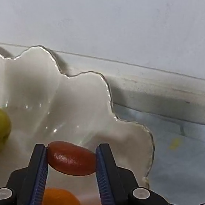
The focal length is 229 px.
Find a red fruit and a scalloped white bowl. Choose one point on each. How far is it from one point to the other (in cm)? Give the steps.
Red fruit: pixel (71, 158), depth ≈ 11.4 cm
Scalloped white bowl: pixel (30, 71), depth ≈ 21.0 cm
Gap in the image plane ≈ 6.4 cm
Depth gap = 21.0 - 11.4 = 9.6 cm
Distance = sqrt(gap in the image plane^2 + depth gap^2) = sqrt(6.4^2 + 9.6^2) = 11.5 cm
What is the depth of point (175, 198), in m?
0.17
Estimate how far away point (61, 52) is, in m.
0.22
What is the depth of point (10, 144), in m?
0.21
